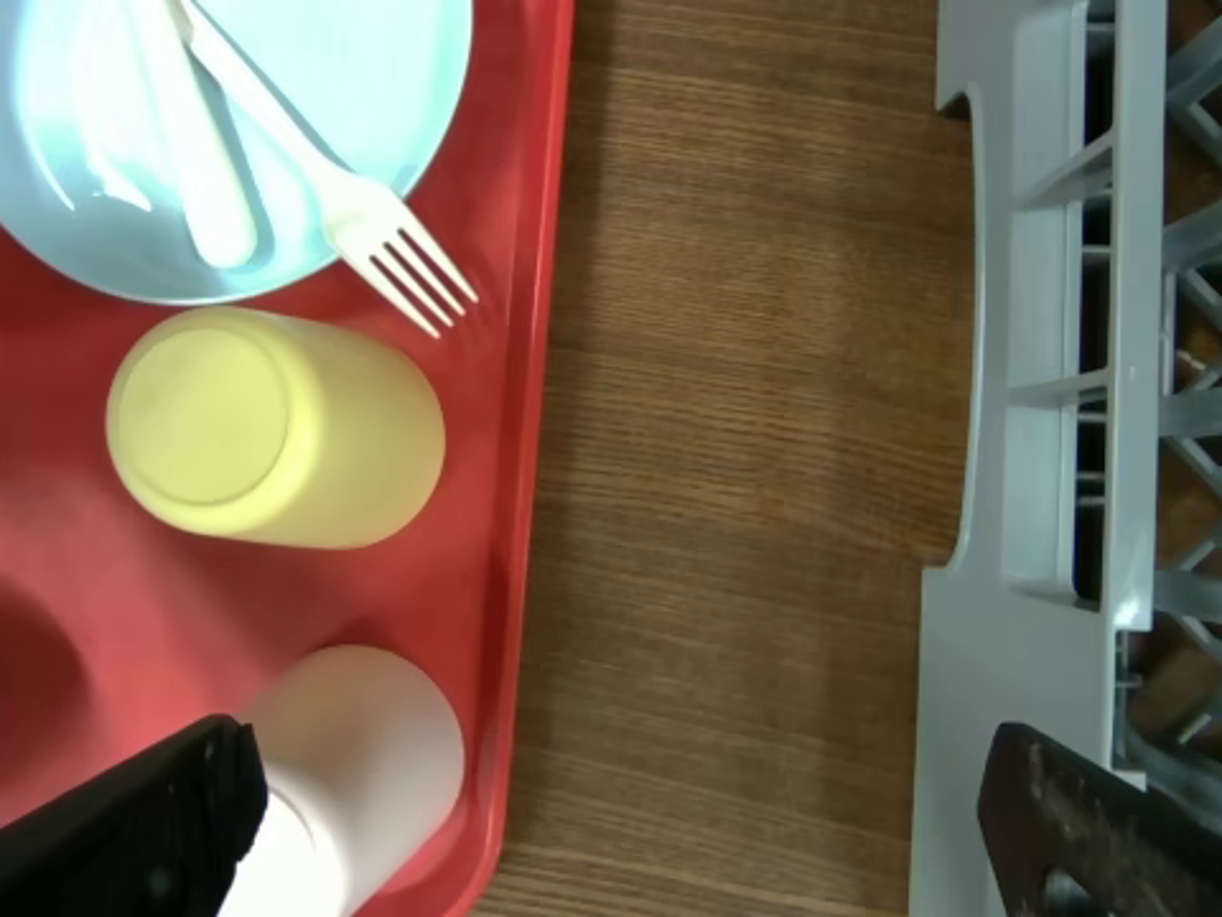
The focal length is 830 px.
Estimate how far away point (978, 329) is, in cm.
23.7
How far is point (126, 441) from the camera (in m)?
0.20
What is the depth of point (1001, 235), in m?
0.23
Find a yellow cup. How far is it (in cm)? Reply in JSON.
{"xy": [273, 416], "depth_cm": 19.6}
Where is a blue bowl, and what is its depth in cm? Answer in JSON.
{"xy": [362, 59], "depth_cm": 28.3}
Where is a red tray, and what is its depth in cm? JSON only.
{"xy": [138, 622], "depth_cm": 28.6}
